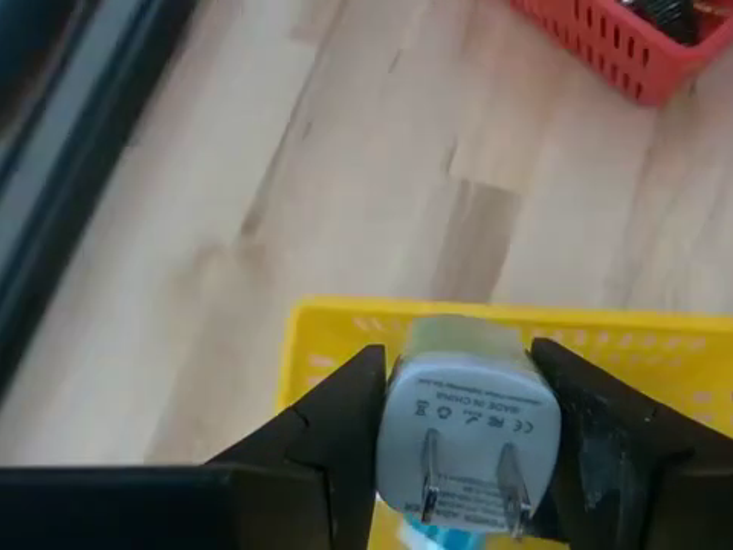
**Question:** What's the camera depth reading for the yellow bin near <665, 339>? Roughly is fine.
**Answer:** 6 inches

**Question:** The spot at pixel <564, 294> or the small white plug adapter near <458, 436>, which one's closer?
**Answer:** The small white plug adapter near <458, 436>

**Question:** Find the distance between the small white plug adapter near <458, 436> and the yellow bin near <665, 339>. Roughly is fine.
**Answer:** 4 inches

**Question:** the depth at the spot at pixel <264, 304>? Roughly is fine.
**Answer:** 10 inches

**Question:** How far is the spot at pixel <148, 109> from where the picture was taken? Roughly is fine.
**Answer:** 12 inches

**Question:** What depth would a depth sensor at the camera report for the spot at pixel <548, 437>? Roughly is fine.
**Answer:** 3 inches

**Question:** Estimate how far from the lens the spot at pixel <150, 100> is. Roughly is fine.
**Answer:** 12 inches

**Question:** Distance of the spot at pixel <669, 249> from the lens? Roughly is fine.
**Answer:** 8 inches

